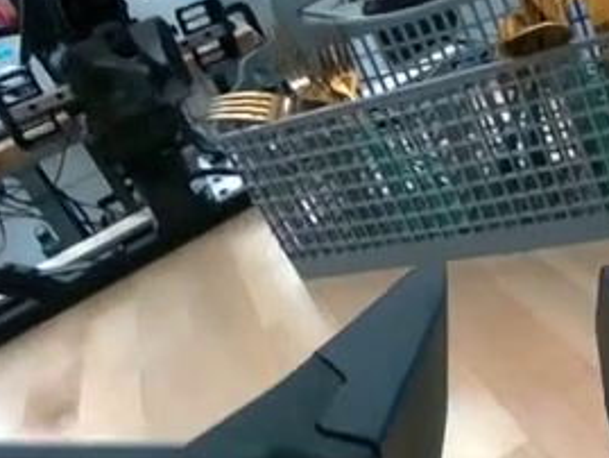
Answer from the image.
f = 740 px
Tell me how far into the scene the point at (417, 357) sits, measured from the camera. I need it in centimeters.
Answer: Approximately 7.4 centimeters.
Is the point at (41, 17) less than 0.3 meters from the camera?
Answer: No.
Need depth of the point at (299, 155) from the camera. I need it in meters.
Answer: Approximately 0.506 meters.
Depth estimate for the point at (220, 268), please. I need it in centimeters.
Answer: Approximately 68.9 centimeters.
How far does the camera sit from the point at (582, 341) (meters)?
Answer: Approximately 0.369 meters.
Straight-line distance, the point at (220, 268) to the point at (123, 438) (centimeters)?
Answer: Approximately 19.9 centimeters.
